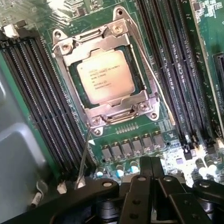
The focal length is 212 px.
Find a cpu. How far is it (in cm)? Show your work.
Position in the image: (105, 77)
Opposite edges: (82, 84), (128, 68)
Size in the image = √((128 - 82)² + (84 - 68)²) = 49 px
True size ≈ 4.3 cm
Depth = focal length × true size / size in the image = 212 × 4.3 / 49 = 18.6 cm
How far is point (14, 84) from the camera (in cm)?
19.4
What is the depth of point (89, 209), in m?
0.090
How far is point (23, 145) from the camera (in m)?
0.199
